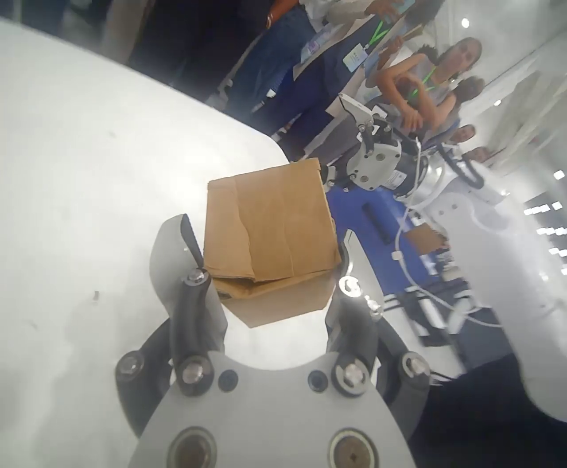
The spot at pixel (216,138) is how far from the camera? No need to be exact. 43 centimeters
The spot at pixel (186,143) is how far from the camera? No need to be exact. 36 centimeters
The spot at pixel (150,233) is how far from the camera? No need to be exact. 24 centimeters
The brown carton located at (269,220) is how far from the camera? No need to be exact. 13 centimeters
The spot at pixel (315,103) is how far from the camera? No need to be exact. 130 centimeters
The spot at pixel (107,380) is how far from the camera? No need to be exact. 15 centimeters
